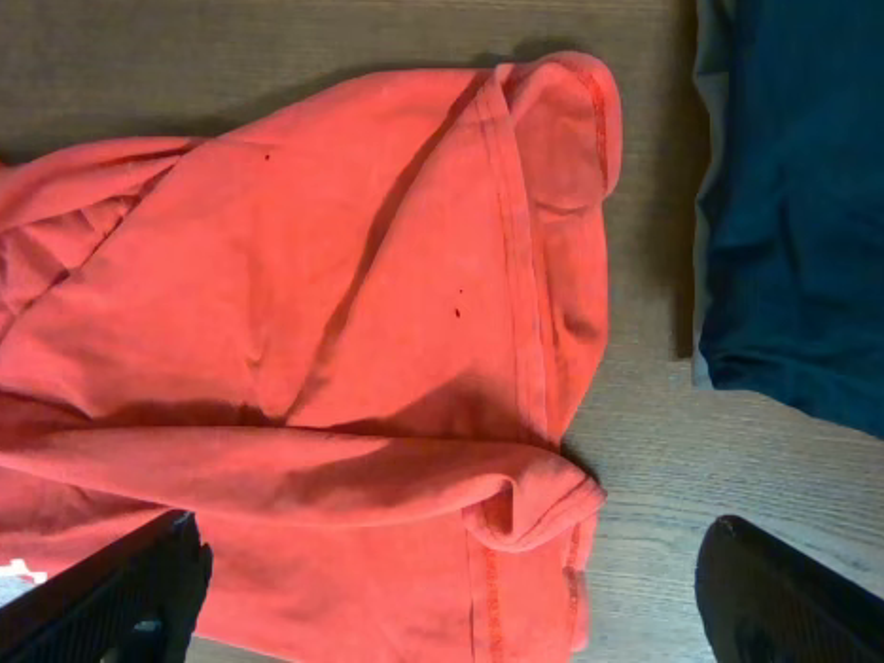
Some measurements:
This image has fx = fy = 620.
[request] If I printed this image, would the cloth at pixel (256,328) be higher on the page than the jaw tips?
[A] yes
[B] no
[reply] [A] yes
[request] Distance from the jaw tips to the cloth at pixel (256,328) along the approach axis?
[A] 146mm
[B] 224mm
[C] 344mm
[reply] [B] 224mm
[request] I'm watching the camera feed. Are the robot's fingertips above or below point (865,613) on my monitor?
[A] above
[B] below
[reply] [A] above
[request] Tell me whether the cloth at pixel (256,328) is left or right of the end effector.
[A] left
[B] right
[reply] [A] left
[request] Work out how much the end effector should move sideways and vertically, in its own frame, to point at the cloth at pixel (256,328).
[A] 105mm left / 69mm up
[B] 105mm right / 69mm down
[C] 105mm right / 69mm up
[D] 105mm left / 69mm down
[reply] [D] 105mm left / 69mm down
